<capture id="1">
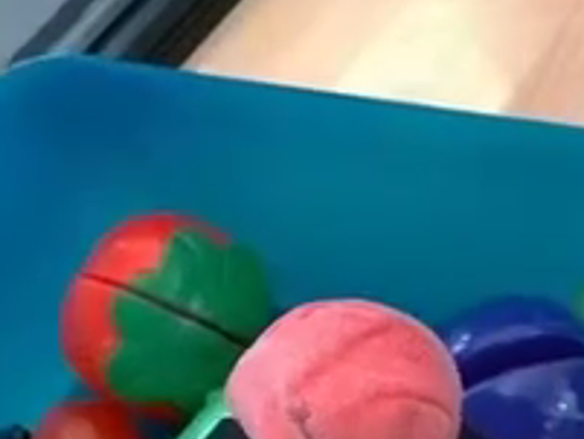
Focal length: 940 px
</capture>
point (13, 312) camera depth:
202 millimeters
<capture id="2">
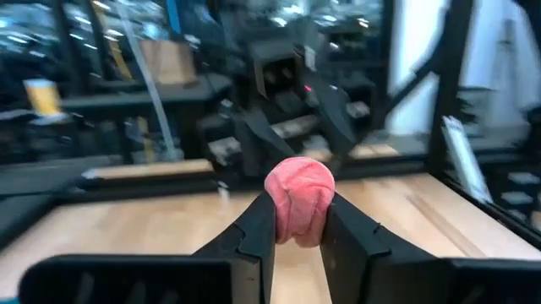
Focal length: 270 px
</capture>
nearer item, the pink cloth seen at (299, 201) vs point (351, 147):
the pink cloth seen at (299, 201)
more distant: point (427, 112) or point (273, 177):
point (427, 112)
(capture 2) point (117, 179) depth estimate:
565 millimeters
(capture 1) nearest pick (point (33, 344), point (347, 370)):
point (347, 370)
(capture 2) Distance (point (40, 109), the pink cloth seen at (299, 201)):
2079 millimeters
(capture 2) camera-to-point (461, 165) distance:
461 millimeters
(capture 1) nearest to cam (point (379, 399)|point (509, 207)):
point (379, 399)
